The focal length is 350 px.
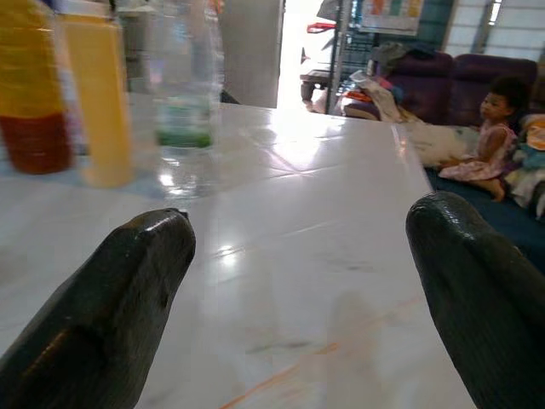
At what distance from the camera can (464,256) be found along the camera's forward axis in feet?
0.233

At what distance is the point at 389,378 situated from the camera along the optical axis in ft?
0.590

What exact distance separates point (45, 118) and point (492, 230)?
39.9 cm

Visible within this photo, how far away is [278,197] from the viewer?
1.193 ft

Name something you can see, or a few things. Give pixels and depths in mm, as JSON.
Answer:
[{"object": "green-capped bottle", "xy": [180, 102], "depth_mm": 312}]

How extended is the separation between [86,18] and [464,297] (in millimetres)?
339

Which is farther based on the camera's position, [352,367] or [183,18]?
[183,18]

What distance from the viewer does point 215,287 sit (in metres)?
0.228

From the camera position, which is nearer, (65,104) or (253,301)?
(253,301)

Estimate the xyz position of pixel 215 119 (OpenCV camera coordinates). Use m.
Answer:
(-0.053, -0.076, 0.326)

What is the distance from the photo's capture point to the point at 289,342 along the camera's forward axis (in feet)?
0.640

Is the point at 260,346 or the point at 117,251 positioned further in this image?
the point at 260,346

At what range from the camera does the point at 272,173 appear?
0.423 m

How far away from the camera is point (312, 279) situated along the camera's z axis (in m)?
0.245

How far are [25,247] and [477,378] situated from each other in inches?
11.29

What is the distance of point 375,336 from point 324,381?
0.047 m

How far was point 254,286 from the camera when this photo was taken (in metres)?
0.233

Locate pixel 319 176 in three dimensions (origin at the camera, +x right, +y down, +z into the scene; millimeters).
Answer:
(60, -29, 432)
